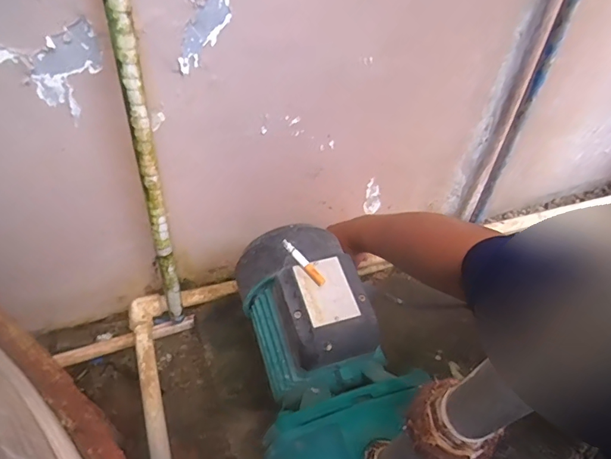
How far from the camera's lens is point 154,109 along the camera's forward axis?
507 mm

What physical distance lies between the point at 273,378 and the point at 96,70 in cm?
36.1

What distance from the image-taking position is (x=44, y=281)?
2.036 ft

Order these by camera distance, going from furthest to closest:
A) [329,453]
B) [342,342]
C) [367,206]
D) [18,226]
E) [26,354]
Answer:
[367,206]
[18,226]
[342,342]
[329,453]
[26,354]

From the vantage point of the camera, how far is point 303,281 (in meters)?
0.46

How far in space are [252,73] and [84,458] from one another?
0.40 meters

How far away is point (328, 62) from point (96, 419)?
1.510 ft

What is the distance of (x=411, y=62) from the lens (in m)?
0.61

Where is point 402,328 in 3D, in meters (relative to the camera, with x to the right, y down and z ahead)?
(0.162, 0.164, 0.766)

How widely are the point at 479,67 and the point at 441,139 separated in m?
0.13

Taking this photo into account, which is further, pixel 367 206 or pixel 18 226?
pixel 367 206

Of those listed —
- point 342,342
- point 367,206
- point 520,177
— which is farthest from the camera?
point 520,177

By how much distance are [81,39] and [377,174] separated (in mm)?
460

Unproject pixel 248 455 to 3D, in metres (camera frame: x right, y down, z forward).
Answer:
(-0.068, 0.267, 0.546)

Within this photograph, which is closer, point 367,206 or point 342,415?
point 342,415

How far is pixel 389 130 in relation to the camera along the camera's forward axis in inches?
27.21

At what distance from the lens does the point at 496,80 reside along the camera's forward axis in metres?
0.67

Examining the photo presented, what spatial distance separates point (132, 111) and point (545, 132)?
737mm

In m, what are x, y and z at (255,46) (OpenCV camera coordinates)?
(-0.053, -0.196, 0.494)

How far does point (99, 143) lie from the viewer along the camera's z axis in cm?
52.2

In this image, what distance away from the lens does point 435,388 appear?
256 mm

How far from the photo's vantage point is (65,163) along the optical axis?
1.717 ft

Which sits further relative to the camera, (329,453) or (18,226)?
(18,226)
